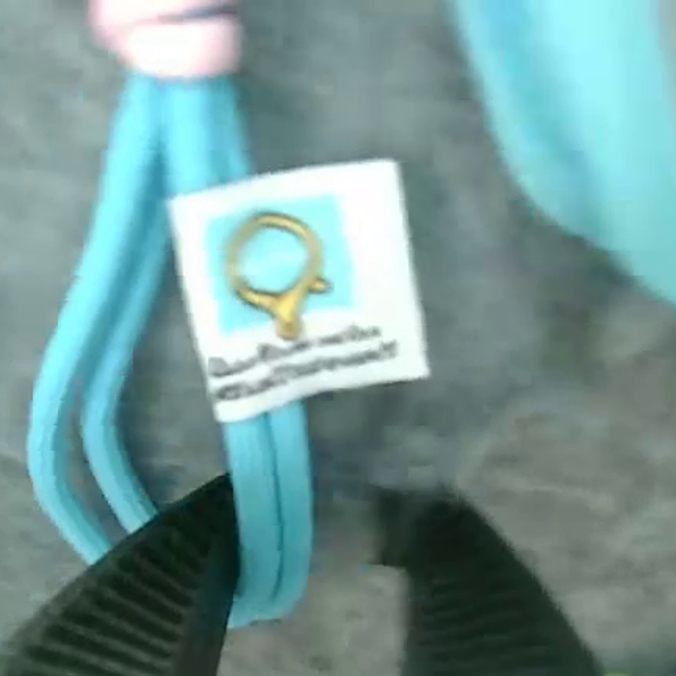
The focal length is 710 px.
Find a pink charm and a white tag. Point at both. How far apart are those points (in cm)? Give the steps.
Pink charm: at (180, 47), depth: about 8.4 cm
White tag: at (293, 258), depth: about 9.5 cm
Difference across the image: about 2.7 cm
Depth difference = 9.5 - 8.4 = 1.1 cm
Total distance = sqrt(difference across the image^2 + depth difference^2) = sqrt(2.7^2 + 1.1^2) = 2.9 cm
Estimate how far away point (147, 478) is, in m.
0.127
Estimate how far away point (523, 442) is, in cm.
11.9
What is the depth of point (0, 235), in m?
0.105
